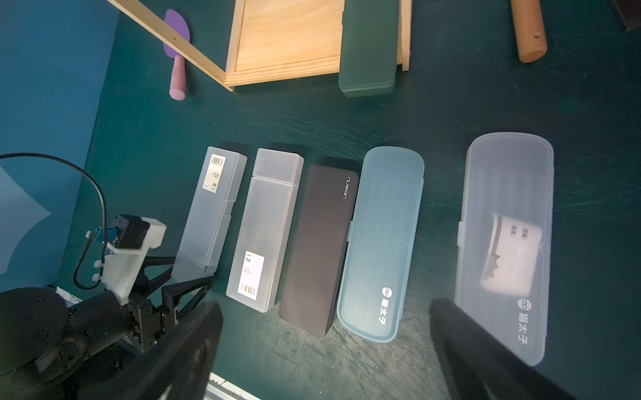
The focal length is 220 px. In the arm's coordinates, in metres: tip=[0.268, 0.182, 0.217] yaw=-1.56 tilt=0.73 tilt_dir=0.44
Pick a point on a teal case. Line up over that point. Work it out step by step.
Teal case: at (381, 234)
Spot straight below the gripper: (375, 265)
Offset right in the image: about 0.008 m
Offset up in the image: about 0.035 m
Image right, in the arm's axes = (cos(yaw), sin(yaw)) = (cos(-1.56), sin(-1.56)) = (0.011, -1.000)
Image up, in the arm's axes = (-sin(yaw), cos(yaw)) = (1.000, 0.011)
Move = offset right * image right + offset up * image up = 0.008 * (0.011, -1.000) + 0.035 * (1.000, 0.011) = (0.035, -0.008) m
Target = tip + move = (0.268, 0.182) + (0.035, -0.008) = (0.303, 0.174) m
Length of the move = sqrt(0.035^2 + (-0.008)^2) = 0.036 m
Lined up already (within 0.02 m)? 0.036 >= 0.02, so no
